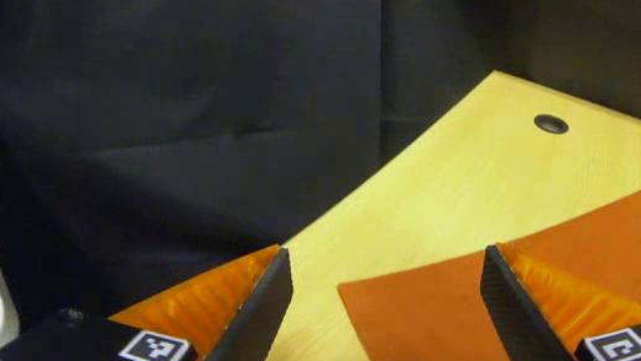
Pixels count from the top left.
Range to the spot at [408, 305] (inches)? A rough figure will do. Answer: 11in from the camera.
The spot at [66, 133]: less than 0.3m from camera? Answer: nope
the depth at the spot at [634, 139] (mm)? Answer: It's about 441mm away.
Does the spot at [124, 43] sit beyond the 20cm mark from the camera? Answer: yep
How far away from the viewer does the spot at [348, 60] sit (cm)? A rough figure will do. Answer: I'd estimate 65cm.
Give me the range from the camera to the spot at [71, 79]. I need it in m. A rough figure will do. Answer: 0.51m, roughly.
